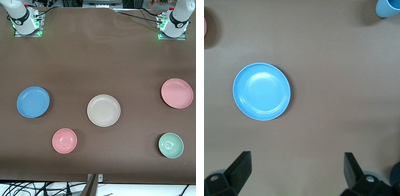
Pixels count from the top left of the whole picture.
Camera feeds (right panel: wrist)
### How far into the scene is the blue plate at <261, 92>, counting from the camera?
It's about 55.8 centimeters away.

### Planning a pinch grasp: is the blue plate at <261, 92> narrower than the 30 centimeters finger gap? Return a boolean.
True

